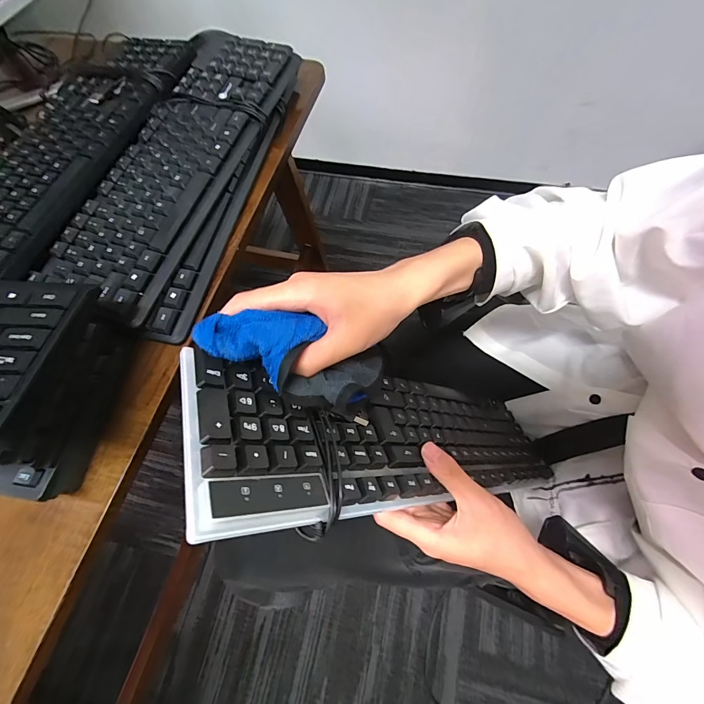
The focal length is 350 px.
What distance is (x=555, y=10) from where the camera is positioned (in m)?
0.670

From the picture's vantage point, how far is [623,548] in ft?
1.192

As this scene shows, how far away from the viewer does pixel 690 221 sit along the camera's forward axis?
0.856 feet

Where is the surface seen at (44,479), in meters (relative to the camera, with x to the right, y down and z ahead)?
(-0.236, 0.098, 0.269)

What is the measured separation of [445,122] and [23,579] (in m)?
1.315

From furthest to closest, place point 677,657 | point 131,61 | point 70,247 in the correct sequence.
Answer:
1. point 131,61
2. point 70,247
3. point 677,657

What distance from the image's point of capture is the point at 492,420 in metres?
0.435

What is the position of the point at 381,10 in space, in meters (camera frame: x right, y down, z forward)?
(0.062, -0.726, 0.746)

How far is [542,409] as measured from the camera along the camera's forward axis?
444 mm

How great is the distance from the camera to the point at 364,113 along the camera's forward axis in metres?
1.150

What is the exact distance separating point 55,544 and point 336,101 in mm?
1300

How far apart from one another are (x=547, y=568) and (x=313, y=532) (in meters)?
0.190

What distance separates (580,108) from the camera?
0.961m

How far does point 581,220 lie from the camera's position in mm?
311

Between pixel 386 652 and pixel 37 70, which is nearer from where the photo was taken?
pixel 37 70

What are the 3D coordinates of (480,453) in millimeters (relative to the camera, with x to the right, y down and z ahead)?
(132, 104, 358)

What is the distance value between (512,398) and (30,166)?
640 millimetres

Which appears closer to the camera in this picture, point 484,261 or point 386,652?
point 484,261

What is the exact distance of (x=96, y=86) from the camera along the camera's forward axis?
437 millimetres

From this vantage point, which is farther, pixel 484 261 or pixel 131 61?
pixel 131 61

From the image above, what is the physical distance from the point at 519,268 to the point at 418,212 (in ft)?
3.788

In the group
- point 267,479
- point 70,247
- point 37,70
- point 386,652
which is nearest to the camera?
point 267,479

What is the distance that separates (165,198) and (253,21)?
133.1 centimetres
